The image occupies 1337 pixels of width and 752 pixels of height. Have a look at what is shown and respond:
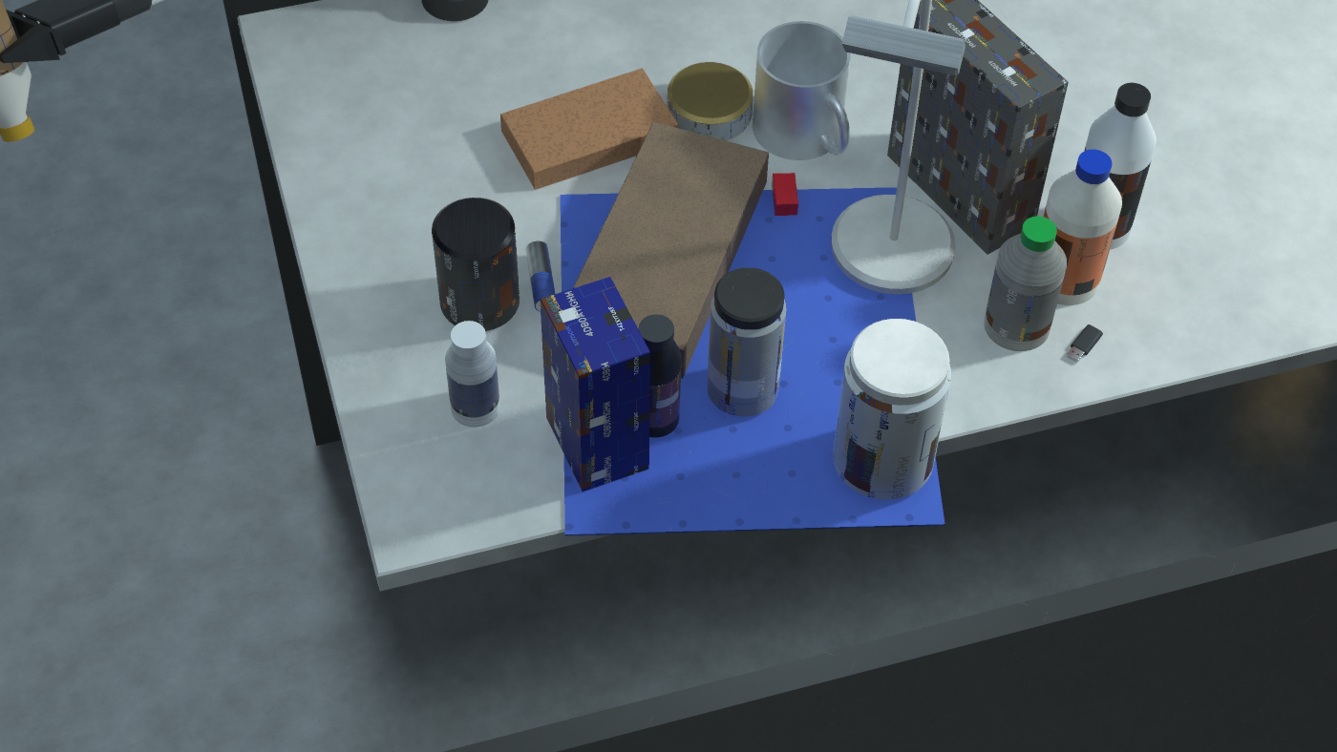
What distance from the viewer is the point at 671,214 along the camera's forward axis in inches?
77.75

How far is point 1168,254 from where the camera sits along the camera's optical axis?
2.016 metres

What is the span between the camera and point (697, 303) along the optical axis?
191.1cm

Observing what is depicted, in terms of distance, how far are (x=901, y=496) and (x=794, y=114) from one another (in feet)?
1.361

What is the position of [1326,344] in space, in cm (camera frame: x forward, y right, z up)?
(195.4, 60.8, 3.0)

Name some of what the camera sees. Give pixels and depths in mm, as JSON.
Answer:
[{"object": "bottle", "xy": [472, 376], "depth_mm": 1824}, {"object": "block", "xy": [785, 194], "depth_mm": 2027}]

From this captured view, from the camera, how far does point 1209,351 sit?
1946mm

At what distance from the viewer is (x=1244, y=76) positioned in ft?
7.084

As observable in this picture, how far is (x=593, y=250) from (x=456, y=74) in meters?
0.311

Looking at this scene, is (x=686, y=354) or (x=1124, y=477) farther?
(x=1124, y=477)

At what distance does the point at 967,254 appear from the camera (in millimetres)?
2012

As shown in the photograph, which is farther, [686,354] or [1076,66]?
[1076,66]

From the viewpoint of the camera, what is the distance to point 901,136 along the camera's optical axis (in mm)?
2045

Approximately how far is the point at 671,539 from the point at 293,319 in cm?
55.9

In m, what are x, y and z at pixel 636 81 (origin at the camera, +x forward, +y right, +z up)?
(2.106, -0.032, 0.293)

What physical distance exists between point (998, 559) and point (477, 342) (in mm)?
1116

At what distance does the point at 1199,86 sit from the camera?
7.054ft

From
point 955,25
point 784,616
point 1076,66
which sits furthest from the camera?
point 784,616
